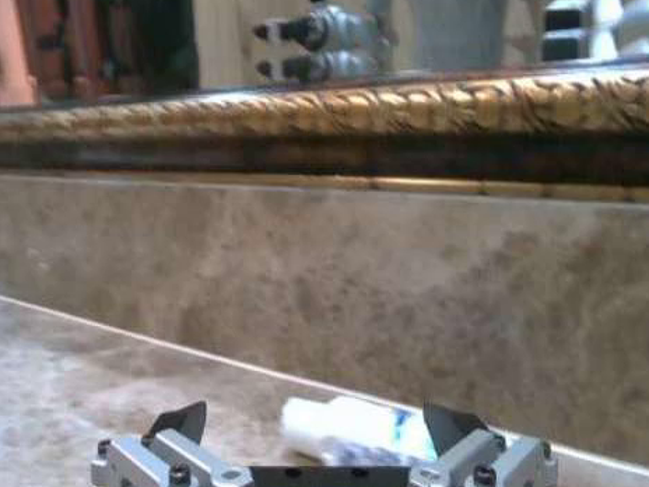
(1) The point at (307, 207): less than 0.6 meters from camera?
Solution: yes
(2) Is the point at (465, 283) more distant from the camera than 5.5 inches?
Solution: yes
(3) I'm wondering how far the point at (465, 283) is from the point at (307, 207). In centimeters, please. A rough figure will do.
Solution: 12 centimeters
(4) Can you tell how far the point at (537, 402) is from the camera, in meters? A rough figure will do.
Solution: 0.30 meters
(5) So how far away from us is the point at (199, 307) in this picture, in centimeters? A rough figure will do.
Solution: 42 centimeters
